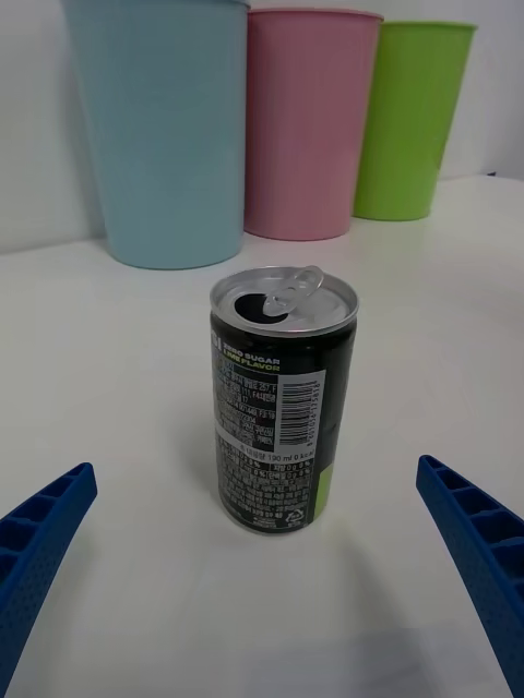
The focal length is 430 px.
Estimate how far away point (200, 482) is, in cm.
21.1
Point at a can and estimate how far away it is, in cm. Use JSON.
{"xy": [283, 357], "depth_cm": 13.5}
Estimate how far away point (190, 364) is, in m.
0.300
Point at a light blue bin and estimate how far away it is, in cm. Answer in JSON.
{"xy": [164, 107], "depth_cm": 35.8}
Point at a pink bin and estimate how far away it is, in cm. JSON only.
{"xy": [308, 91], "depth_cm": 43.1}
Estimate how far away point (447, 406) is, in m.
0.260
